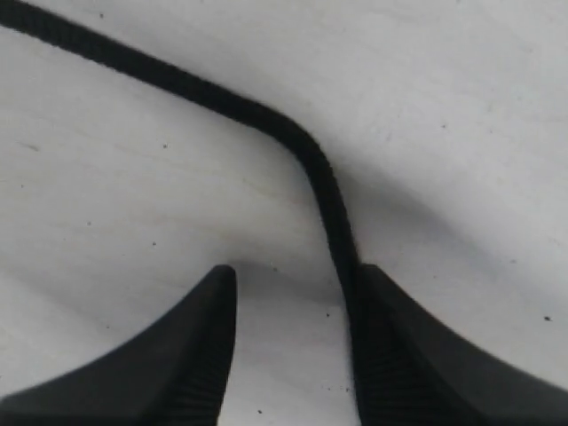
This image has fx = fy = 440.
Check whether the point at (353, 351) lies at a greater depth than the point at (28, 38).
a: No
b: Yes
Answer: b
Which of the point at (372, 273) and the point at (345, 363) is the camera farther from?
a: the point at (372, 273)
b: the point at (345, 363)
Answer: b
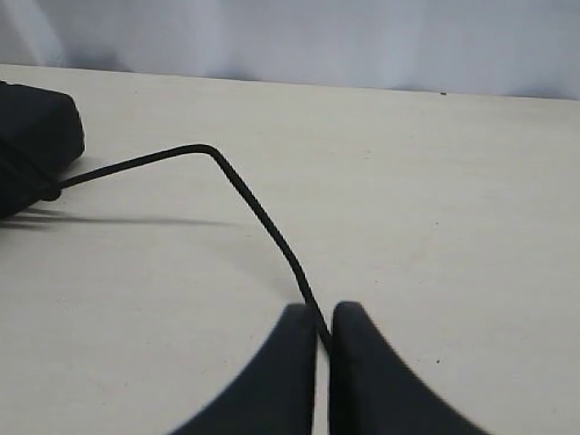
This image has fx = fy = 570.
Check whether the point at (9, 376) lies at a greater depth than the point at (456, 23).
a: No
b: Yes
Answer: a
Which of the point at (2, 371) and the point at (420, 123) is the camera farther from?
a: the point at (420, 123)
b: the point at (2, 371)
Answer: a
